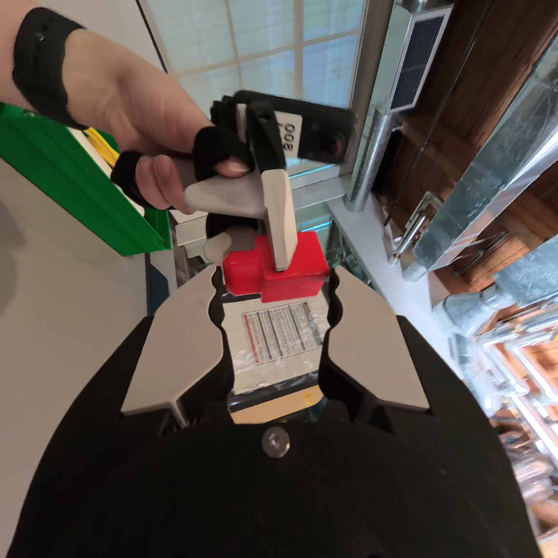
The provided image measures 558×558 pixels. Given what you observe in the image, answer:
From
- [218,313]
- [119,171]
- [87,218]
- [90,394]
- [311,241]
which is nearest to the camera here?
[90,394]

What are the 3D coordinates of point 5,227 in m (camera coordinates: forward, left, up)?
(0.284, 0.333, 0.063)

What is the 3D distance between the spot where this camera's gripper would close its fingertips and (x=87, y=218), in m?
0.441

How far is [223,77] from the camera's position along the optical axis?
239.9cm

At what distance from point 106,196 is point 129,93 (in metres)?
0.296

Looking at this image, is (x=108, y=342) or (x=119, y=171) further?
(x=108, y=342)

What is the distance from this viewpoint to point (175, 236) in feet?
11.516

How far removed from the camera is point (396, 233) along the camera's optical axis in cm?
342.4

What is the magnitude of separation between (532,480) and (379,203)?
11.627ft

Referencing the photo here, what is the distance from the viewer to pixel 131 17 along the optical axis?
6.071 ft

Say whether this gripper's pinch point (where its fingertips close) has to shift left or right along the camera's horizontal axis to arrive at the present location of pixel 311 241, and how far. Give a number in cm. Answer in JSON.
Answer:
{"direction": "right", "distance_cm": 2.1}

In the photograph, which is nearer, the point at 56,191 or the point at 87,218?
the point at 56,191

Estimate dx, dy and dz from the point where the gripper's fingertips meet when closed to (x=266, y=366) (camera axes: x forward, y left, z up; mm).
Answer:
(363, 26, -196)

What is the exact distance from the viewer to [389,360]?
7.3 cm

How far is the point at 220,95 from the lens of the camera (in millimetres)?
2523

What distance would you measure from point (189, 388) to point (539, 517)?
4217 mm

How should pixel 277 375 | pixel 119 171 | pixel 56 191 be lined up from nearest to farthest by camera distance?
pixel 119 171, pixel 56 191, pixel 277 375

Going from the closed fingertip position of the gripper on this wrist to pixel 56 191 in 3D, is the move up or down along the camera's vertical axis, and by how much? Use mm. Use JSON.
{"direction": "up", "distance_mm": 128}

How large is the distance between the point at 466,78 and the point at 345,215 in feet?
6.049

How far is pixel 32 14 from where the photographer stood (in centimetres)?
13.9

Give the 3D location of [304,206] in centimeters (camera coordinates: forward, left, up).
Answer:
(362.3, -38.9, 112.2)

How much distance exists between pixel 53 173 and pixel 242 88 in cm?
291.0

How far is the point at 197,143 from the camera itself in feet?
0.466

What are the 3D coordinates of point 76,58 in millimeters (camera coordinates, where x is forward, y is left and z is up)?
(147, 127, 138)

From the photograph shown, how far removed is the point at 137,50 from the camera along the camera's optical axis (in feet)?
6.576

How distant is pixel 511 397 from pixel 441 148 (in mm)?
2484
